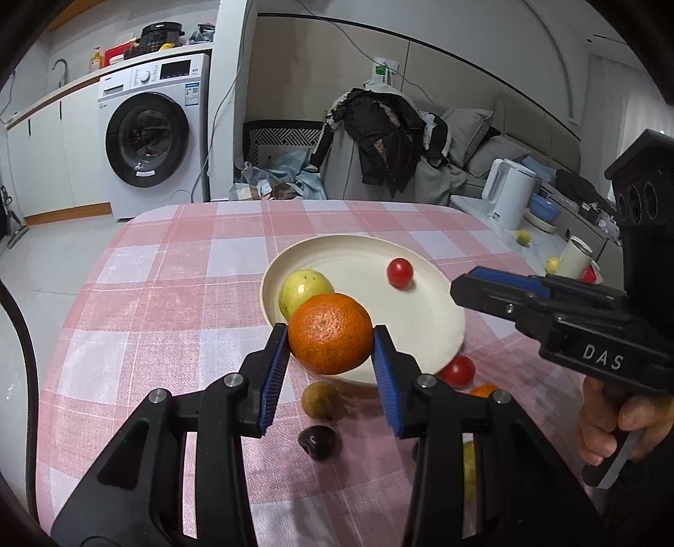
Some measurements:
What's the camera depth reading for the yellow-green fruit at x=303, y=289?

The yellow-green fruit at x=303, y=289 sits about 0.240 meters away.

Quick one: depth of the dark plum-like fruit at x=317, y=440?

About 0.156 meters from the camera.

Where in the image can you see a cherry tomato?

x=399, y=272

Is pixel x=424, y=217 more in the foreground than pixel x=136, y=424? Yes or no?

No

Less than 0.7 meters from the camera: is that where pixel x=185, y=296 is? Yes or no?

Yes

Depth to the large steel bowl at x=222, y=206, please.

I'd need a view that shows the large steel bowl, and this one doesn't.

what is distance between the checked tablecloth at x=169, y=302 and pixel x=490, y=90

Just about 3.002 meters.

